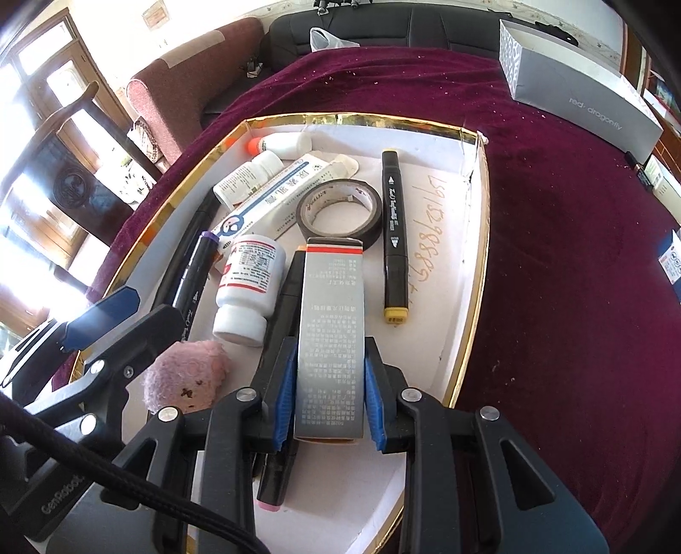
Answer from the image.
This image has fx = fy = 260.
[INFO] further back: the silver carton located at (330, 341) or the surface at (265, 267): The surface at (265, 267).
